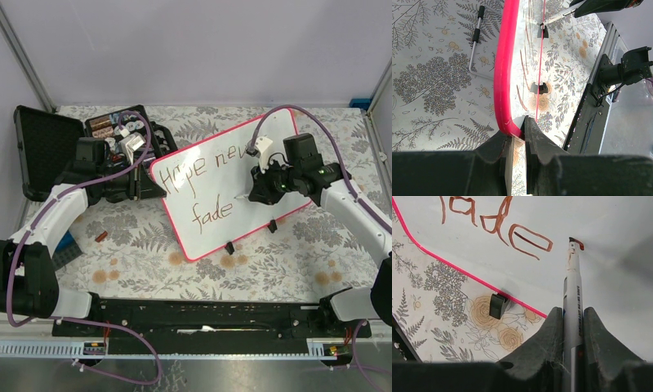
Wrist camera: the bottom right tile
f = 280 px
Estimate depth: pixel (x=422, y=214). Roughly is fine.
Close to 27 centimeters.
Estimate depth: the slim marker located at (x=572, y=281). Roughly is fine.
Close to 15 centimeters.
Estimate depth: pixel (x=427, y=321). Roughly is fine.
Close to 37 centimeters.
Estimate depth: pixel (x=535, y=337). Roughly is fine.
Close to 10 centimeters.
